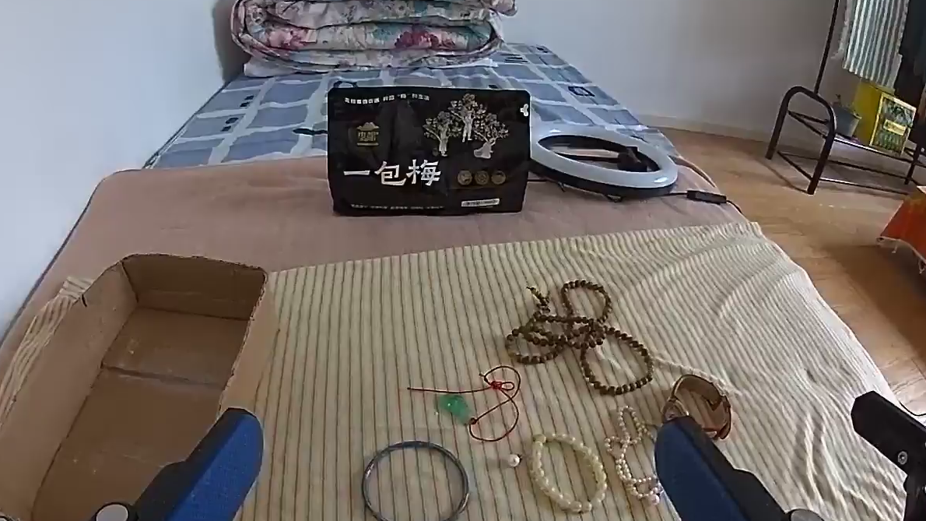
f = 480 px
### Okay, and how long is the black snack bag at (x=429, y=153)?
about 23.6 centimetres

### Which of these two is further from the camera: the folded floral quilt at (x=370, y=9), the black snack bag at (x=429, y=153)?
the folded floral quilt

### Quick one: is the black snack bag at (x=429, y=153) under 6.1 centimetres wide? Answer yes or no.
no

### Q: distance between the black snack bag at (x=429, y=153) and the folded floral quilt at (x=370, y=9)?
about 78.8 centimetres

